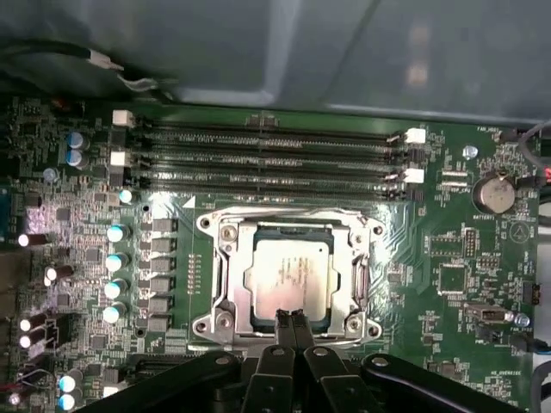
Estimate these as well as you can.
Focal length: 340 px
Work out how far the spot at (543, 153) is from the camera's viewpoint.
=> 0.21 metres
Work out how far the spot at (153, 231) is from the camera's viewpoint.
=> 0.18 metres
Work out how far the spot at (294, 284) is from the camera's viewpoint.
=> 0.18 metres
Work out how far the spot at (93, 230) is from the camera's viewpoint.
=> 0.18 metres
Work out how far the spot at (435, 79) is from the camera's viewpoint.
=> 0.14 metres
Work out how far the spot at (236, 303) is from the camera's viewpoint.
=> 0.18 metres
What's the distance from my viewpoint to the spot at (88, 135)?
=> 0.18 metres
